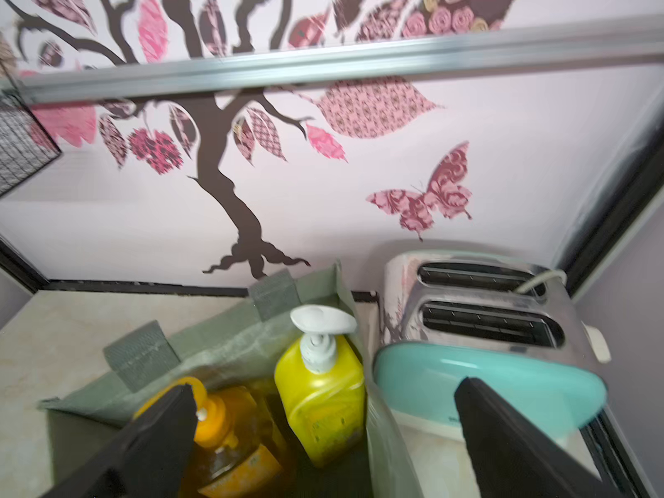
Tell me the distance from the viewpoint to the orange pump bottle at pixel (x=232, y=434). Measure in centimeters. Approximately 27.1 centimeters.
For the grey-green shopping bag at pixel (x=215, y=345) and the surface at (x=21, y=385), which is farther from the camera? My answer is the surface at (x=21, y=385).
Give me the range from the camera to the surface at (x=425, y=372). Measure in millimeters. 328 millimeters, roughly.
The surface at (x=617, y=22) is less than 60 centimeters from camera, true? Yes
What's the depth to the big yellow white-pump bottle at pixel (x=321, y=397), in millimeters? 277 millimeters from the camera.
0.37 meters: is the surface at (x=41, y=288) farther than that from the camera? Yes
